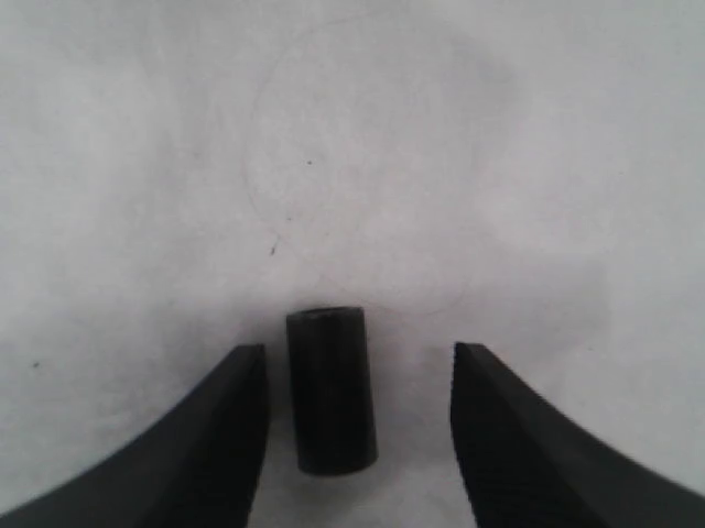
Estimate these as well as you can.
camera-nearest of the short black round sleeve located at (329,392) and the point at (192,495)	The point at (192,495)
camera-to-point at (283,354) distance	12.8 cm
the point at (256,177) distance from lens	12.9 cm
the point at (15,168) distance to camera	11.4 cm
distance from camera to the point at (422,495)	13.8 cm
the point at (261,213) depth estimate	12.9 cm
